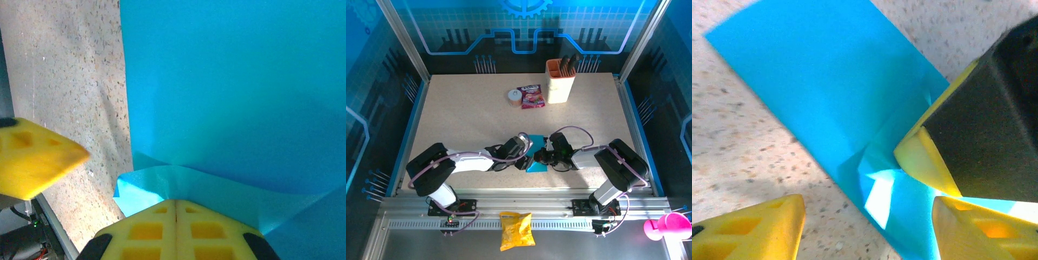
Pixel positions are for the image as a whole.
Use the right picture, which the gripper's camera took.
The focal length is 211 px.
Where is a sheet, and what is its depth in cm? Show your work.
Position in the image: (828, 81)
Edges: (812, 155), (923, 55)
Size in pixels = √((923 - 812)² + (155 - 55)²) = 149 px
True size ≈ 9.8 cm
Distance = focal length × true size / size in pixels = 211 × 9.8 / 149 = 13.9 cm
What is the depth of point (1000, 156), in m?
0.077
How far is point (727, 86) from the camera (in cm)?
11.9
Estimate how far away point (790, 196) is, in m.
0.086
